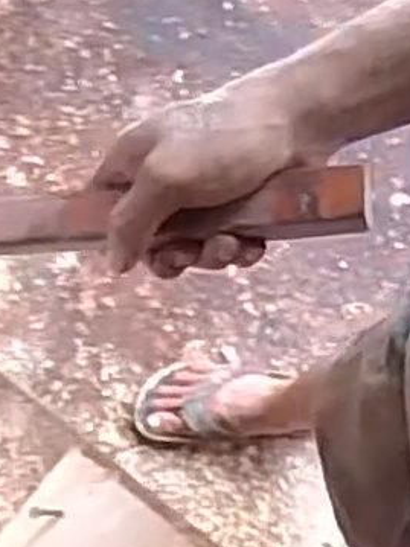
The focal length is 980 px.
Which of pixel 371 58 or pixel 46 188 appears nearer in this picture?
pixel 371 58

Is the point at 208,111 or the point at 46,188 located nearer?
the point at 208,111

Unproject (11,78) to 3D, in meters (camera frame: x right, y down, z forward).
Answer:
(-0.295, -0.297, 1.502)

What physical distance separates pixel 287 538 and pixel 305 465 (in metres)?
0.101

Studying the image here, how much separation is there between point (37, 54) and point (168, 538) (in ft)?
3.827

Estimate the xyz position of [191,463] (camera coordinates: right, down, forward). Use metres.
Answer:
(-0.019, 0.261, 1.332)

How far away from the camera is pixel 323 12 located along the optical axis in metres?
1.562

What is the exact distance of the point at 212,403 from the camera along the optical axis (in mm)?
1308

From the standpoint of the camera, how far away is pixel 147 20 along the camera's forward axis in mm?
1535

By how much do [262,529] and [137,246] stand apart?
921mm

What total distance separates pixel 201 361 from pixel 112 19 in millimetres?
557

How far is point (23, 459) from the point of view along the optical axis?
51.7 centimetres

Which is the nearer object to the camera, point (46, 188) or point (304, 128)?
point (304, 128)

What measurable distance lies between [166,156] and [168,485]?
943 mm

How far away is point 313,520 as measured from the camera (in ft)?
4.297

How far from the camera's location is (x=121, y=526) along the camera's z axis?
0.469 metres

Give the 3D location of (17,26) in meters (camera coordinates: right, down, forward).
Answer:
(-0.290, -0.381, 1.526)

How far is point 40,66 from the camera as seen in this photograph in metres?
1.509

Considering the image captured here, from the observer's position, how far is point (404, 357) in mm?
627

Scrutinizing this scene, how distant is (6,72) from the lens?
59.33 inches

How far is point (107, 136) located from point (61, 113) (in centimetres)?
7.7
